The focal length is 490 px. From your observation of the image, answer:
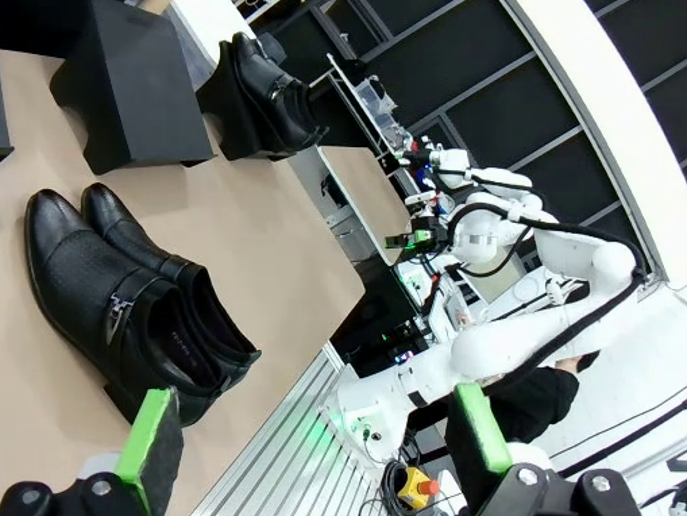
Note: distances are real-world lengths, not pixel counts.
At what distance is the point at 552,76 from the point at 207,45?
3.609 meters

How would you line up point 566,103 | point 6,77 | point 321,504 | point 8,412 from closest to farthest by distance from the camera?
point 8,412 < point 6,77 < point 321,504 < point 566,103

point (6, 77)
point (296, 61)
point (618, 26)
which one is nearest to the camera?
point (6, 77)

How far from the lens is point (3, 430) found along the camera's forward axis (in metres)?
0.299

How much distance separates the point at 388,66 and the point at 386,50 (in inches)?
6.07

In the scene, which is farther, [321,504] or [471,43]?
[471,43]

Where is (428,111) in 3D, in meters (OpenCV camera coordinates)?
(0.785, -1.336, 4.306)

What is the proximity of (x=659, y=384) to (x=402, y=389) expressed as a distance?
2.488 metres

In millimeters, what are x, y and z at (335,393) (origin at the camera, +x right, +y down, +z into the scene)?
(-16, 301, 1060)

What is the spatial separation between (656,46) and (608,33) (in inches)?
17.88

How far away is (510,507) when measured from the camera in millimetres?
85

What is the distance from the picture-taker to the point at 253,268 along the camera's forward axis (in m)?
0.792

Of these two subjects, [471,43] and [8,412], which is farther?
[471,43]

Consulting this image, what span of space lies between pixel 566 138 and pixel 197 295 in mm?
4222

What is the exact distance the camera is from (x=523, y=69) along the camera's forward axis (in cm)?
393.1

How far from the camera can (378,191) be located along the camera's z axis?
257.0 cm

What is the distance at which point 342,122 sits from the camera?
458.2 centimetres

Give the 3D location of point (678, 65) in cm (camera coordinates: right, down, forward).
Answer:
(283.2, -160.8, 321.1)

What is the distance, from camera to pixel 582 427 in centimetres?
277.9

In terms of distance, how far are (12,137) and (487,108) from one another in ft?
13.828

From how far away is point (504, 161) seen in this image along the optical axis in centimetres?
421.4

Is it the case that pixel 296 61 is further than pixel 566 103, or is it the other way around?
pixel 296 61

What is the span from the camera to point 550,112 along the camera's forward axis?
3957 millimetres
